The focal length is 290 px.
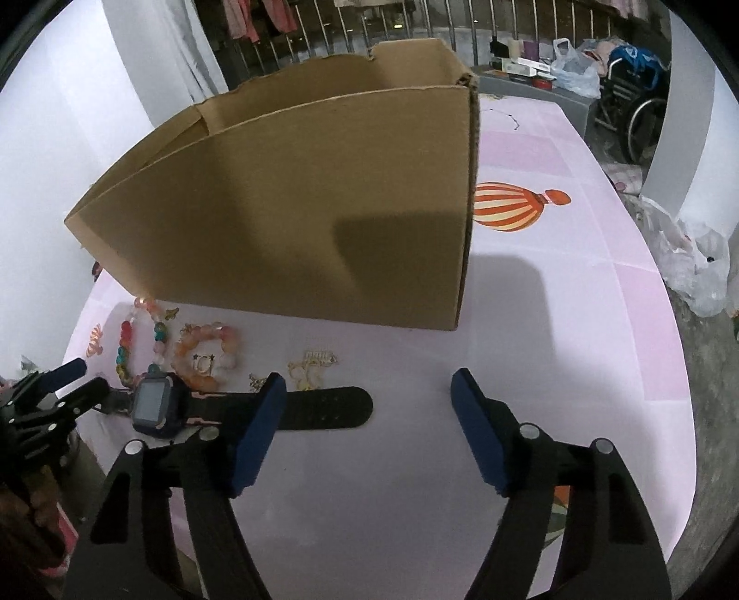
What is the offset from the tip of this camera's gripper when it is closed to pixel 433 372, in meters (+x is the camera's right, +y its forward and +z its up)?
(0.031, 0.003, 0.005)

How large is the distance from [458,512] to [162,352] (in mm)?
220

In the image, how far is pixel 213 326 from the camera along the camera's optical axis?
0.176 m

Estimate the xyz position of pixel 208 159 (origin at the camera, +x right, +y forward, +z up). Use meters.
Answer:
(-0.053, 0.076, 0.050)

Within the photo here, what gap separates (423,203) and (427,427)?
0.310 feet

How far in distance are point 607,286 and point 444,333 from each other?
0.115 meters

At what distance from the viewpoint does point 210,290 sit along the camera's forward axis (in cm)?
16.5

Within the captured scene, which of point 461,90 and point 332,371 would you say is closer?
point 461,90

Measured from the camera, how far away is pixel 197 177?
8.4 cm

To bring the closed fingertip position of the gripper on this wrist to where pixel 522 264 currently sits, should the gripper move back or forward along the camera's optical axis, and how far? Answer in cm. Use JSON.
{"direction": "forward", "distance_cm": 2.5}

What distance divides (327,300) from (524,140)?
27.8cm

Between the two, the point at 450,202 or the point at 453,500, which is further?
the point at 453,500

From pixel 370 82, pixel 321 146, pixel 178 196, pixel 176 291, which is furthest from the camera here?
pixel 370 82

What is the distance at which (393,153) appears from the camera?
6.7cm

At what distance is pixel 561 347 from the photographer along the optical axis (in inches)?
4.80

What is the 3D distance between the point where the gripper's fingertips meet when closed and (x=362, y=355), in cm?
2.0

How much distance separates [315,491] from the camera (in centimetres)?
11.2

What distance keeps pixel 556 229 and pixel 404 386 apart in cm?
15.2

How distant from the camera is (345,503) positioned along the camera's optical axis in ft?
0.350

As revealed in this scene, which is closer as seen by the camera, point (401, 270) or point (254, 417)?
point (254, 417)

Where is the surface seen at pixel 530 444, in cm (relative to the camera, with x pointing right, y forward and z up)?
(4.7, 6.5, -3.9)

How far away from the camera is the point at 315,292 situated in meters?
0.137

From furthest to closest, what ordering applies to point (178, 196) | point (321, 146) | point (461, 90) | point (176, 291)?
point (176, 291), point (178, 196), point (321, 146), point (461, 90)

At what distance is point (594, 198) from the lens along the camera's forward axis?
17.2 cm

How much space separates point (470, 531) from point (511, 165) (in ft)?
0.887

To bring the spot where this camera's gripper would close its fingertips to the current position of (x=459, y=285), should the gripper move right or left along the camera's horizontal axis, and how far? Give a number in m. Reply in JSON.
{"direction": "right", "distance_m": 0.036}

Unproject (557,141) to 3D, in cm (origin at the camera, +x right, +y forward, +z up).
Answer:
(21.8, 22.8, 18.8)
